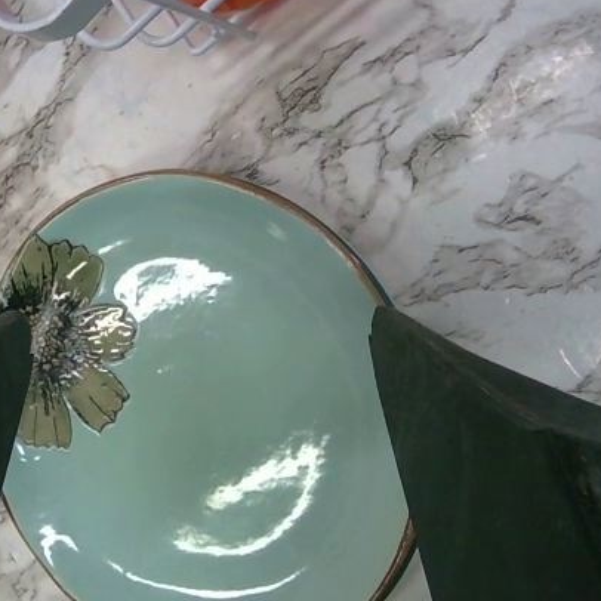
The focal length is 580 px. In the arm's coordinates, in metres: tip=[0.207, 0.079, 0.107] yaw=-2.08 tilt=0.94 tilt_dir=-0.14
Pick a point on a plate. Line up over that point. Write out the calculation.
Plate: at (205, 456)
Where the gripper would land: (298, 297)
Offset right in the image ≈ -0.043 m
Offset up in the image ≈ -0.068 m
Image right, in the arm's axes = (cos(yaw), sin(yaw)) = (cos(-2.08), sin(-2.08)) = (-0.487, -0.873)
Image up, in the arm's axes = (-sin(yaw), cos(yaw)) = (0.873, -0.487)
Move = offset right × image right + offset up × image up = -0.043 × (-0.487, -0.873) + (-0.068) × (0.873, -0.487) = (-0.038, 0.071) m
Target = tip + move = (0.207, 0.079) + (-0.038, 0.071) = (0.169, 0.150) m
Distance to move = √((-0.038)² + 0.071²) = 0.081 m
Lined up to begin with (within 0.02 m)? 0.081 ≥ 0.02, so no
